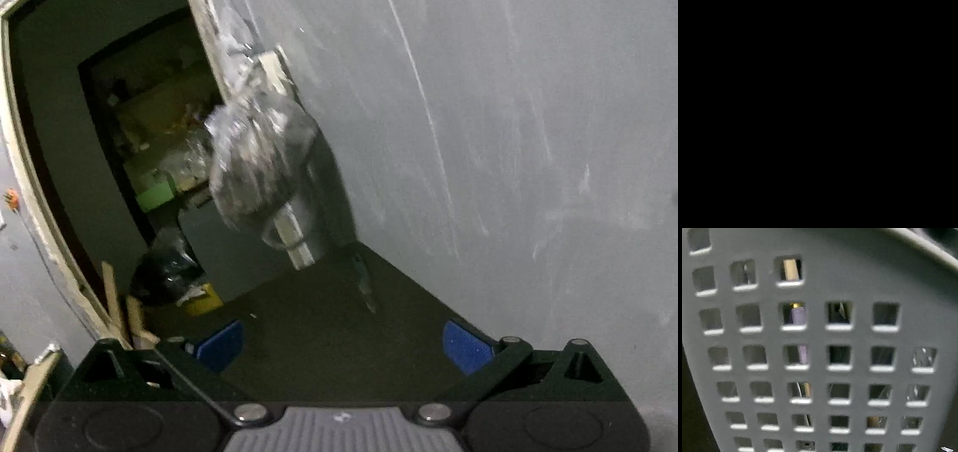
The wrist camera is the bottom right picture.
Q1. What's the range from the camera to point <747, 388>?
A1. 65 millimeters.

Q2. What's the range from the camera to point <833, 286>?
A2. 54 millimeters.

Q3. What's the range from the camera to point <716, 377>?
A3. 65 millimeters.

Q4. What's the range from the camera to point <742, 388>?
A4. 66 millimeters.

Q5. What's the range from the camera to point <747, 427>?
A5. 70 millimeters.

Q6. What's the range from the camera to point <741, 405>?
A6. 68 millimeters.

